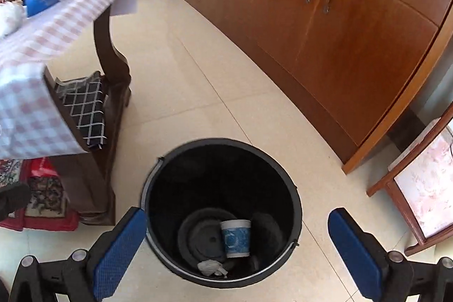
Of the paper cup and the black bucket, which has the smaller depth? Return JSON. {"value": "paper cup"}
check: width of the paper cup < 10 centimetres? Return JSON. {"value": true}
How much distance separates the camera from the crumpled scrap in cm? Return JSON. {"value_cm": 41}
